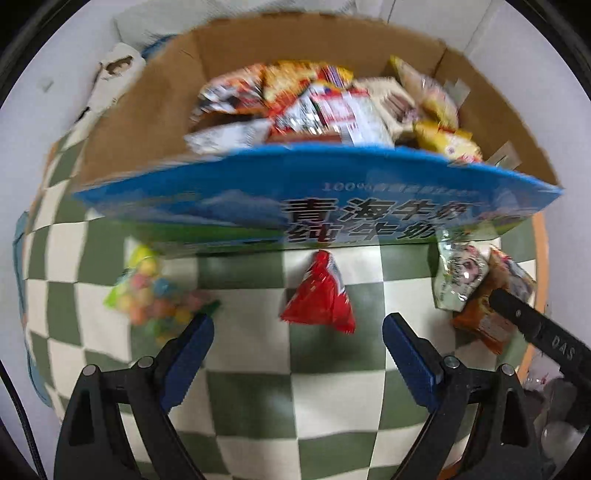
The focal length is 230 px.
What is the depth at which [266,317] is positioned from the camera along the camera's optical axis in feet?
0.522

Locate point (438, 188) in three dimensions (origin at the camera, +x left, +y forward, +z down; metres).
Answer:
(-0.063, 0.084, -0.027)

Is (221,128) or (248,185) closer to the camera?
(248,185)

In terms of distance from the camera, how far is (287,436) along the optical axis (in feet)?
0.449

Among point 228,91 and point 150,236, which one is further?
point 228,91

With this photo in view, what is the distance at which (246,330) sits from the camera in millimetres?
157

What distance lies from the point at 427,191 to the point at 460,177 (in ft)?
0.057

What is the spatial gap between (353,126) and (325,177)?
4.42 inches

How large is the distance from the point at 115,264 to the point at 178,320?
83 mm

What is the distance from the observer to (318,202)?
101 millimetres

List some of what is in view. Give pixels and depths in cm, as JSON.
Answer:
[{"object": "box", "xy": [318, 207], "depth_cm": 10.5}, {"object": "red packet", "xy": [320, 295], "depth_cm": 15.0}, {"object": "checked cloth", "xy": [332, 399], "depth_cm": 14.2}]

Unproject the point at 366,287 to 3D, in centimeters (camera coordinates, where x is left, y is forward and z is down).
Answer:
(-5.2, 16.1, 2.8)

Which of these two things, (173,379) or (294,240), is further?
(294,240)

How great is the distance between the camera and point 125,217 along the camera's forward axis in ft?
0.328

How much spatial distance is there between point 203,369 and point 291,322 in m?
0.081

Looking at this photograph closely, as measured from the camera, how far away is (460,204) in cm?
9.8

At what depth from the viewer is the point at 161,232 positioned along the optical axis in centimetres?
12.6

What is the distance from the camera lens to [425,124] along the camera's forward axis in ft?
0.520
